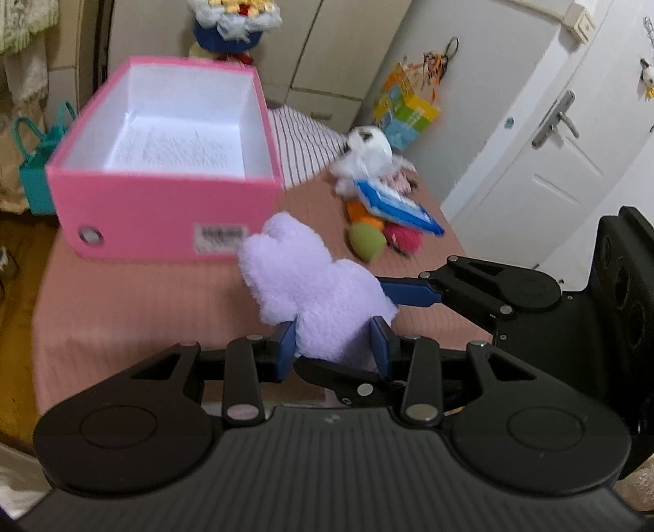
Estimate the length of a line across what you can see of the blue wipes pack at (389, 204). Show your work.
Actual size ≈ 13.2 cm
Edges: (355, 184), (440, 236)
Apparent size = √((440 - 355)² + (236 - 184)²) = 100 px
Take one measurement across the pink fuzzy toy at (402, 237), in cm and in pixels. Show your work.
Actual size ≈ 3.4 cm
Edges: (398, 251), (406, 227)
Apparent size = √((406 - 398)² + (251 - 227)²) = 25 px
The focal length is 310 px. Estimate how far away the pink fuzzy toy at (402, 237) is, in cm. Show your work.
Distance = focal length · actual size / apparent size = 310 · 3.4 / 25 = 42.2 cm
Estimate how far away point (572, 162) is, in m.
0.80
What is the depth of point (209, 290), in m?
0.27
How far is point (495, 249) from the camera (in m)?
1.14
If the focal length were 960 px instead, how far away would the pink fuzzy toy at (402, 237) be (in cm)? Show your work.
Distance = focal length · actual size / apparent size = 960 · 3.4 / 25 = 130.6 cm
